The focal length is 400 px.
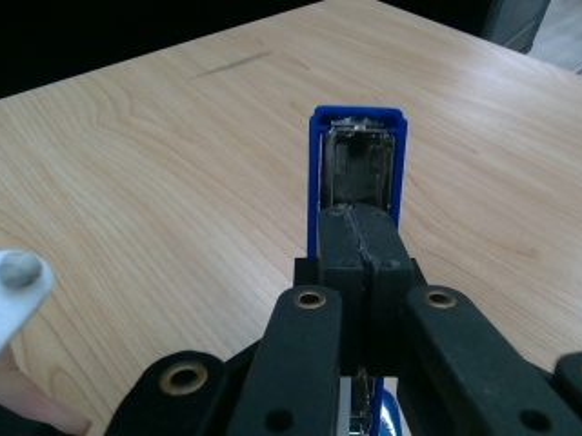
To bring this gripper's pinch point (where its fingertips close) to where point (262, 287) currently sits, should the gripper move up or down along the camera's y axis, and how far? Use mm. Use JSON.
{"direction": "down", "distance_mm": 30}

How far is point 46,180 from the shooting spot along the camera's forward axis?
10.63 inches

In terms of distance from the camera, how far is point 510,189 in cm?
25.5

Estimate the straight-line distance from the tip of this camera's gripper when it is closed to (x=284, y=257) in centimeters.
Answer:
11.3

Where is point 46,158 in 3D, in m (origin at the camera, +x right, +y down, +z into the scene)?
(-0.169, -0.041, 0.286)

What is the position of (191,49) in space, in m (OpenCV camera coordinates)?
(-0.098, -0.168, 0.401)

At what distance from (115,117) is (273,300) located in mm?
213

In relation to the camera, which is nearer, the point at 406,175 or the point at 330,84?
the point at 406,175

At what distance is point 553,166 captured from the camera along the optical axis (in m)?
0.27

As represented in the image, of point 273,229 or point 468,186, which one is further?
point 468,186

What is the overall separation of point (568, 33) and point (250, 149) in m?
2.46

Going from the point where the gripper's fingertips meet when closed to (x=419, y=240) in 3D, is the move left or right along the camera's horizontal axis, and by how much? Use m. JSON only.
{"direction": "right", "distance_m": 0.058}

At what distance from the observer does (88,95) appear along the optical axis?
344mm

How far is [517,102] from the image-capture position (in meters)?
0.33

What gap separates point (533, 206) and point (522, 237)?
0.03 m

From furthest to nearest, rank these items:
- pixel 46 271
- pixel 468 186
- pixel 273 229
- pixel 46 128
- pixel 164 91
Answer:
pixel 164 91 → pixel 46 128 → pixel 468 186 → pixel 273 229 → pixel 46 271

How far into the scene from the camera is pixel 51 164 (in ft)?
0.92

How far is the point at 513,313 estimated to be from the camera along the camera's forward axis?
193mm

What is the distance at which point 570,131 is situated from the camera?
298 mm

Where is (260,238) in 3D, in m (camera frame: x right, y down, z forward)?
(-0.017, 0.012, 0.231)

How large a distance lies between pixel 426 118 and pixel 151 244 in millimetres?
227

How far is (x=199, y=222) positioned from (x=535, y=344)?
191 millimetres

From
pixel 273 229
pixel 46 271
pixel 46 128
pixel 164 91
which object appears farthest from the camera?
pixel 164 91

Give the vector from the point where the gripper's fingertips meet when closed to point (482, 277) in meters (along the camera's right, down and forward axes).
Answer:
(0.088, 0.026, 0.096)

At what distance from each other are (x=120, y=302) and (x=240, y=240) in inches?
2.71

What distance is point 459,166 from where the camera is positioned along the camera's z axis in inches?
10.72
